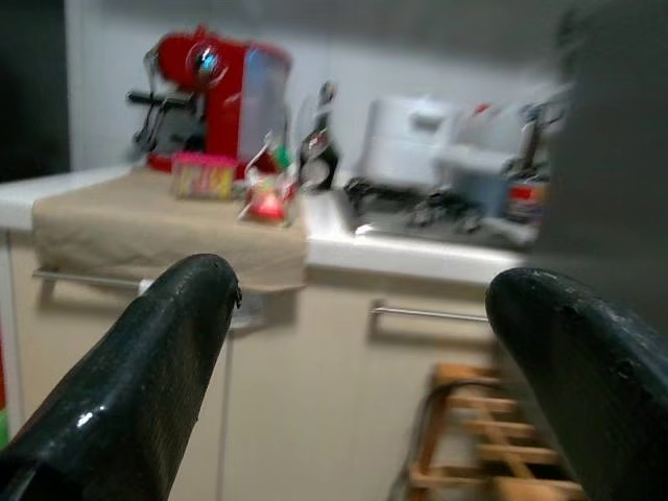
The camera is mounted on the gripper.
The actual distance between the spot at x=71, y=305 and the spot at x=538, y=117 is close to 989 mm.
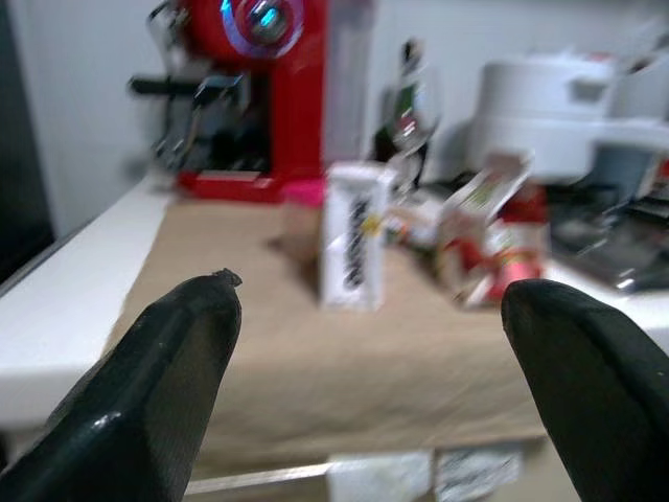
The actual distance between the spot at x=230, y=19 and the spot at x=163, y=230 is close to 256 mm.
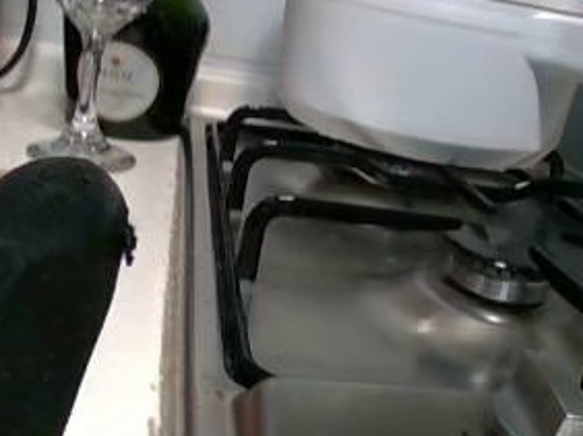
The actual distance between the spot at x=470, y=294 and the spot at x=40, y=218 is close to 302 mm.
